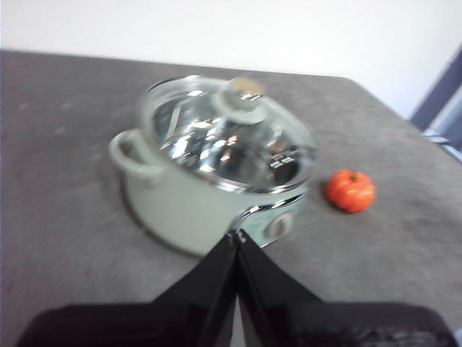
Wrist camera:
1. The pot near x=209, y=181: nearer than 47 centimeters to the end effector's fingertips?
yes
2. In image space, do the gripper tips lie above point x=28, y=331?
yes
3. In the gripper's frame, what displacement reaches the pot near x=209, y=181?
left: 2.7 centimeters, down: 5.4 centimeters, forward: 19.8 centimeters
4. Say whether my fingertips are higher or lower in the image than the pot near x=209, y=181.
lower
